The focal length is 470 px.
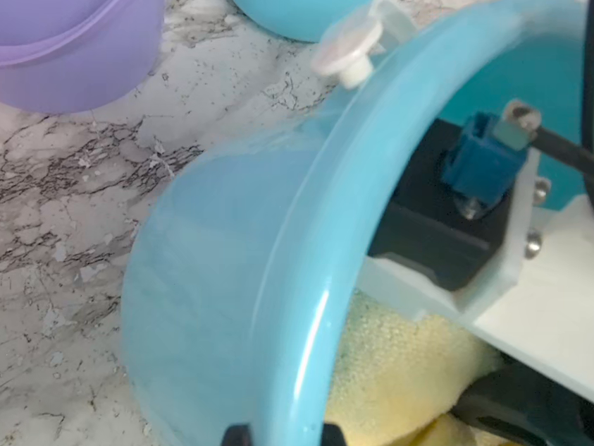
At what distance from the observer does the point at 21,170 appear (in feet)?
1.036

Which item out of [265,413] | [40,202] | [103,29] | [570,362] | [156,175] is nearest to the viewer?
[265,413]

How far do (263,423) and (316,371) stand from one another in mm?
12

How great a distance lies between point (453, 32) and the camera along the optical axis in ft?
0.332

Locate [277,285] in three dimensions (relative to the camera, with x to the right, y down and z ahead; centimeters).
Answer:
(-0.3, 1.0, 8.2)

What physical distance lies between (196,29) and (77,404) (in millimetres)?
286

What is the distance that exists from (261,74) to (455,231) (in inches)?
12.73

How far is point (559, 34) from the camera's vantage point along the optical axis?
13.4 centimetres

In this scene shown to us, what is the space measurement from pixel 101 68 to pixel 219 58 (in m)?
0.119

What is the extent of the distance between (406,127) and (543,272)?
2.24 inches

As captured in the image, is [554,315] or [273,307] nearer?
[273,307]

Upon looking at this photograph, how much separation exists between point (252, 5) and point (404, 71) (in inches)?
13.24

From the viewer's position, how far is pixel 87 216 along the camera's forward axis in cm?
31.8

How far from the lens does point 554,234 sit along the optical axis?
12.7 cm

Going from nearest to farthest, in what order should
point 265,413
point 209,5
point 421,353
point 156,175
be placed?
1. point 265,413
2. point 421,353
3. point 156,175
4. point 209,5

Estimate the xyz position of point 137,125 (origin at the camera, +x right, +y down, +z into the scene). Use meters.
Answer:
(-0.123, -0.070, 0.351)

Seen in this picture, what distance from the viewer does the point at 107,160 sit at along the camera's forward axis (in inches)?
13.21

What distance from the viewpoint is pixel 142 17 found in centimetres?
28.6

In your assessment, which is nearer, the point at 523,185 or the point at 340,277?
the point at 340,277

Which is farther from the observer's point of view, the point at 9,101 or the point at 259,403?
the point at 9,101

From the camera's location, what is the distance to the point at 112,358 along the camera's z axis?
0.959 feet

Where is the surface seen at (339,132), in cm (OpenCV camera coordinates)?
(0.8, -1.6, 8.8)

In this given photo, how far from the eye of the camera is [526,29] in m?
0.119
